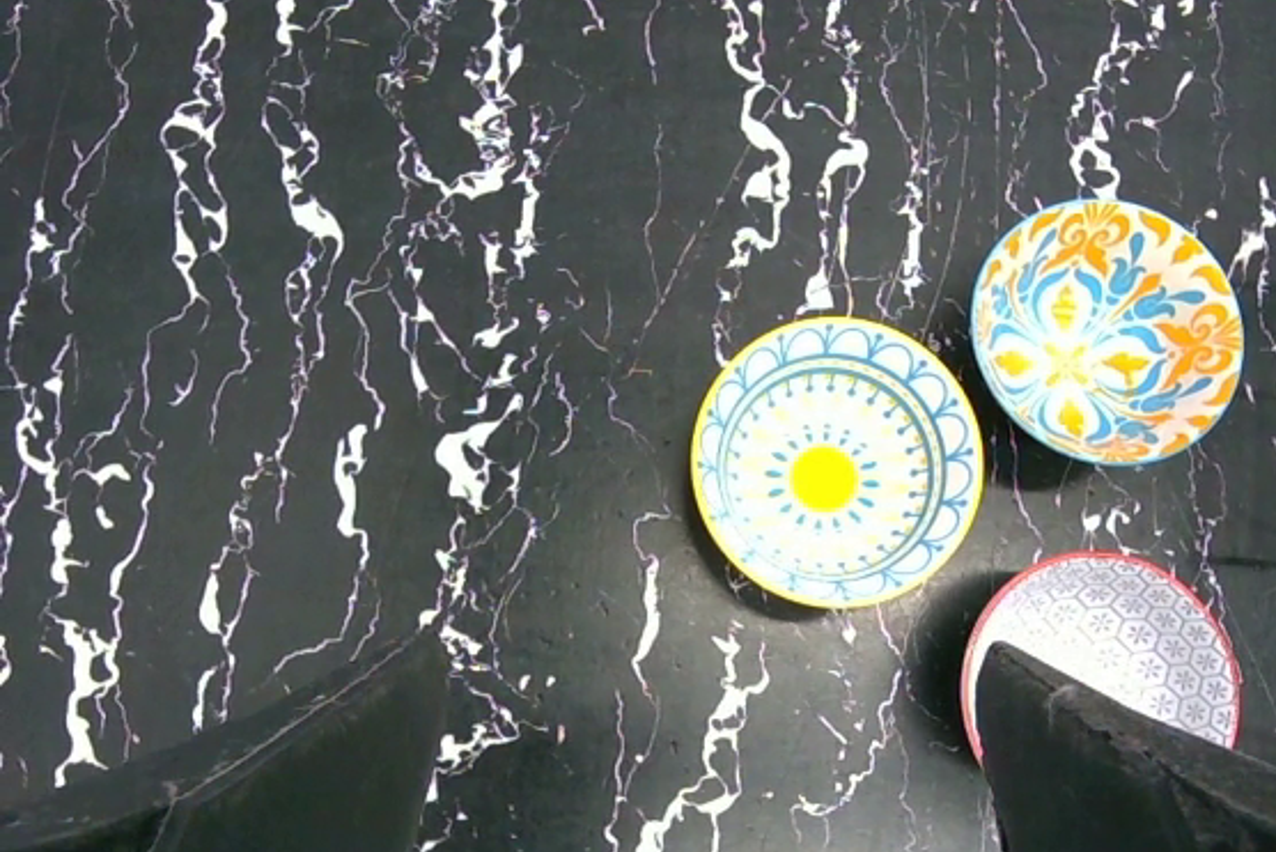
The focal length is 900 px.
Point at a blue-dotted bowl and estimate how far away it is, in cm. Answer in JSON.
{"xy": [838, 453], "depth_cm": 42.0}
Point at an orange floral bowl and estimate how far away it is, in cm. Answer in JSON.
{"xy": [1109, 334], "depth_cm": 43.3}
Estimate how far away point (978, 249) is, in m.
0.448
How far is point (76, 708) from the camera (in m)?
0.395
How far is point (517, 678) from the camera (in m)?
0.408
